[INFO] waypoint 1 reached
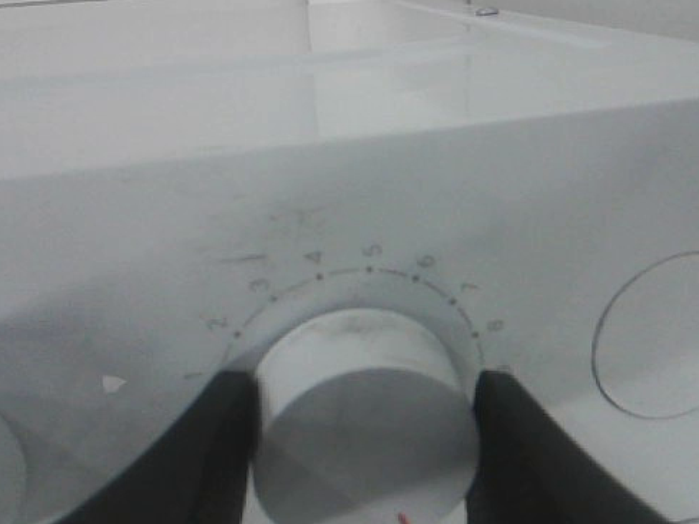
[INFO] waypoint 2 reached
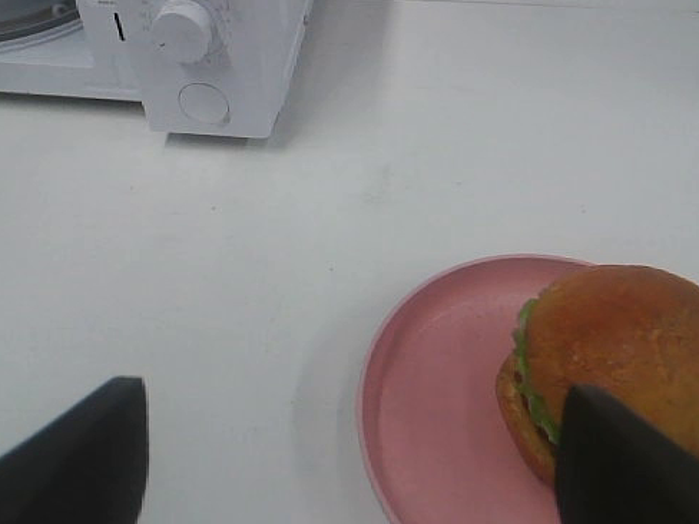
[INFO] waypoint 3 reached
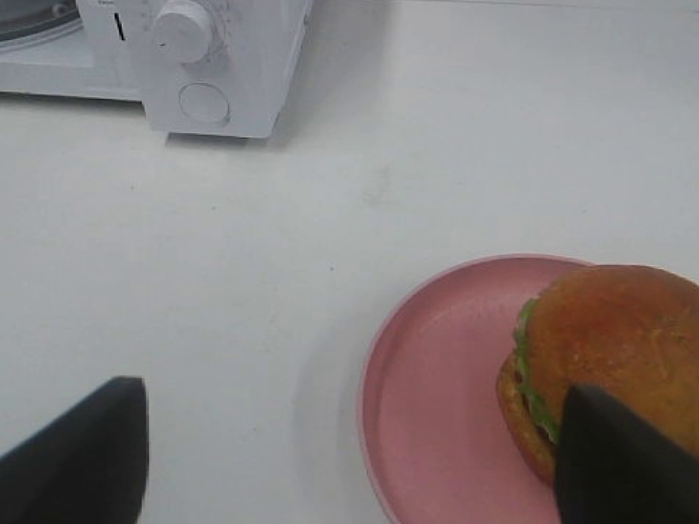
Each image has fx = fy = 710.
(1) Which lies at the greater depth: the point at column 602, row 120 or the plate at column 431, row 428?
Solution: The point at column 602, row 120
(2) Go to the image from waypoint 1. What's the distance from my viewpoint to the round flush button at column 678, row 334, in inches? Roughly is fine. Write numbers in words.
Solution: Five inches
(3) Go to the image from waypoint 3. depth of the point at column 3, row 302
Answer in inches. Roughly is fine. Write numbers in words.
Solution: Eighteen inches
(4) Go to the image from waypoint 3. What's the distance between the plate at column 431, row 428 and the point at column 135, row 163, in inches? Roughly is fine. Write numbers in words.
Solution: Twelve inches
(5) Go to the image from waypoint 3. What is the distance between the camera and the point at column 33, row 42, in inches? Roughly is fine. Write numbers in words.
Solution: Twenty-two inches
